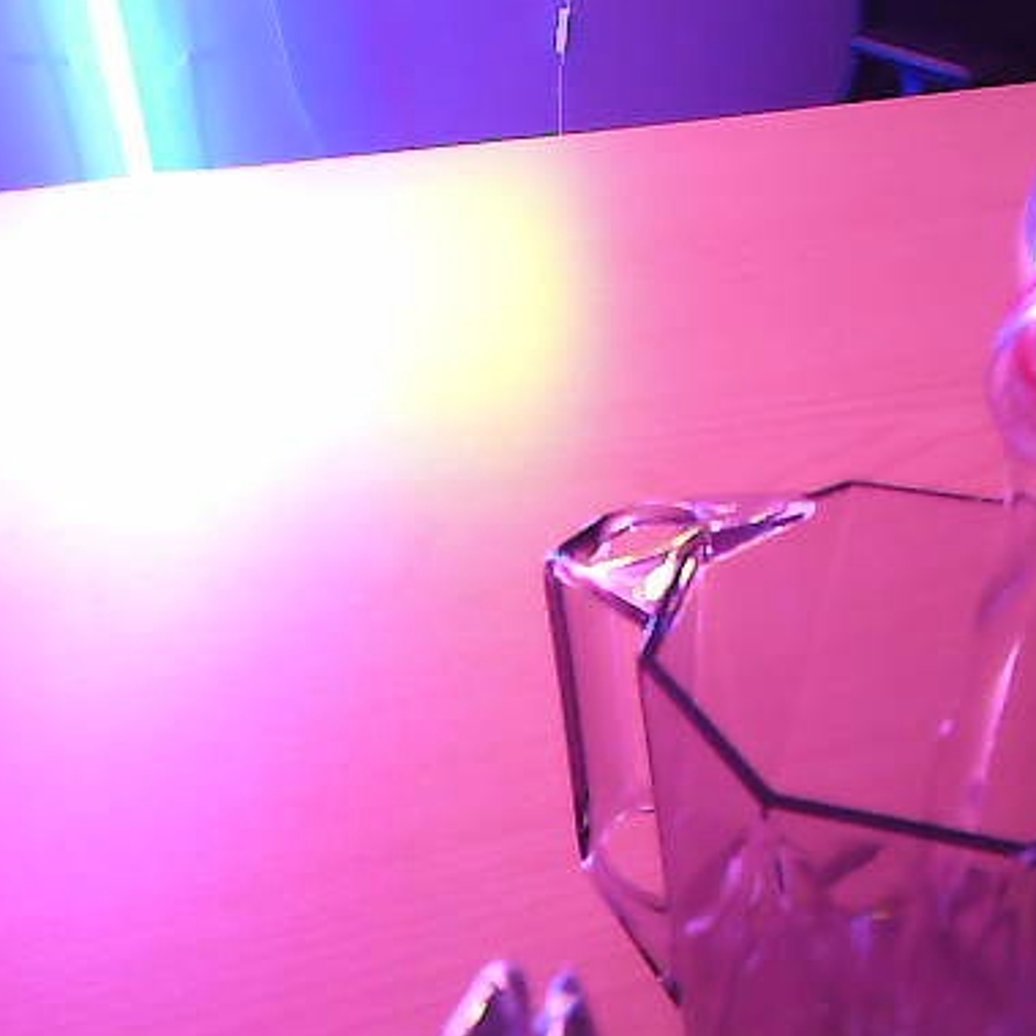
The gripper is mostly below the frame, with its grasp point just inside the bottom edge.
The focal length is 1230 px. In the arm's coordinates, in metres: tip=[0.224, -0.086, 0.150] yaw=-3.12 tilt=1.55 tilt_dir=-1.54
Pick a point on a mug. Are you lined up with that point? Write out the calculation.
Mug: at (906, 824)
Going straight down, the gripper lands: below the picture
Offset right in the picture ≈ 0.038 m
Offset up in the picture ≈ 0.047 m
Picture right, in the arm's axes = (cos(yaw), sin(yaw)) = (cos(-3.12), sin(-3.12)) = (-1.000, -0.022)
Picture up, in the arm's axes = (-sin(yaw), cos(yaw)) = (0.022, -1.000)
Move = offset right × picture right + offset up × picture up = 0.038 × (-1.000, -0.022) + 0.047 × (0.022, -1.000) = (-0.037, -0.048) m
New position = tip + move = (0.224, -0.086) + (-0.037, -0.048) = (0.187, -0.134) m
Distance to move = √((-0.037)² + (-0.048)²) = 0.061 m
Lined up (within 0.02 m)? 0.061 ≥ 0.02, so no
